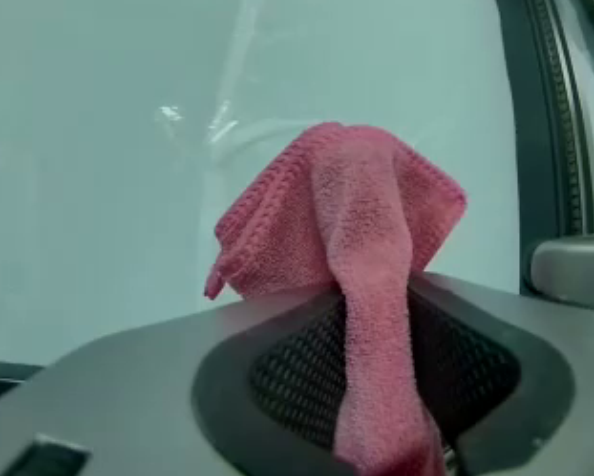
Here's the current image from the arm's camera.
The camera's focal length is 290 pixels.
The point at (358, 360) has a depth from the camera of 10.9 cm.
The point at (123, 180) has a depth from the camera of 15.5 cm.
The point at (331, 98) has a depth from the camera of 19.9 cm.
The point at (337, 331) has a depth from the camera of 10.6 cm.
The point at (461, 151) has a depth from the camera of 26.8 cm.
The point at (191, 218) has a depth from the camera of 17.3 cm.
